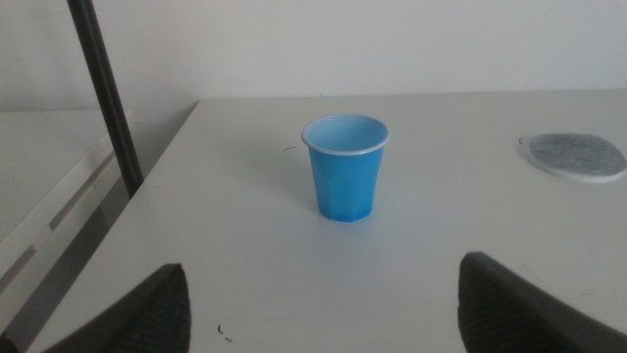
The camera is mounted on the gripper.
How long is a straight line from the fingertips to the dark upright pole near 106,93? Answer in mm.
379
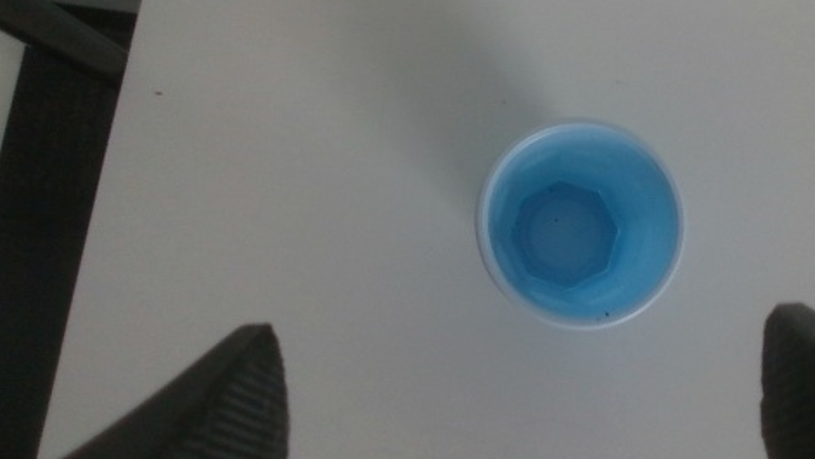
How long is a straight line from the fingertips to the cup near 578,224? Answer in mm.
231
